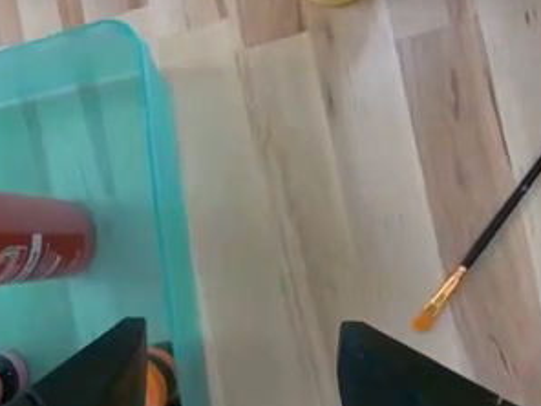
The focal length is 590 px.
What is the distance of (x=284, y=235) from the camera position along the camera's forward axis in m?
0.348

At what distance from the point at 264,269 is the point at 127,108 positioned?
13.1cm

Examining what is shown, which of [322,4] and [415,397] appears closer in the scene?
[415,397]

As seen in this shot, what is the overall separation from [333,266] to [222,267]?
0.213ft

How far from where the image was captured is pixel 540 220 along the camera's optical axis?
1.083 ft

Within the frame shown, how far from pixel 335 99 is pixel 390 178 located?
0.054 metres

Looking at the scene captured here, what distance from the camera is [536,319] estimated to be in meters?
0.326

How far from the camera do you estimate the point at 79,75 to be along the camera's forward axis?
1.194 feet

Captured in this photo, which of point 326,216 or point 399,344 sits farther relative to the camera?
point 326,216

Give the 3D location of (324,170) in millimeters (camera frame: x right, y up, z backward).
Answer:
(29, 18, -348)

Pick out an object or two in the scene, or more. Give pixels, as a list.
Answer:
- tray (152, 106)

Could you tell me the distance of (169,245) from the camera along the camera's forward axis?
0.344m

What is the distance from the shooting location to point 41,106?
0.376m

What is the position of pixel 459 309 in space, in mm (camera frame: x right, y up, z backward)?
(101, -59, -332)

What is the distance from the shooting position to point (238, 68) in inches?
14.16

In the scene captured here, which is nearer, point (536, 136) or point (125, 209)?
point (536, 136)

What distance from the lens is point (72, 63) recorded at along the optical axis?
0.348m
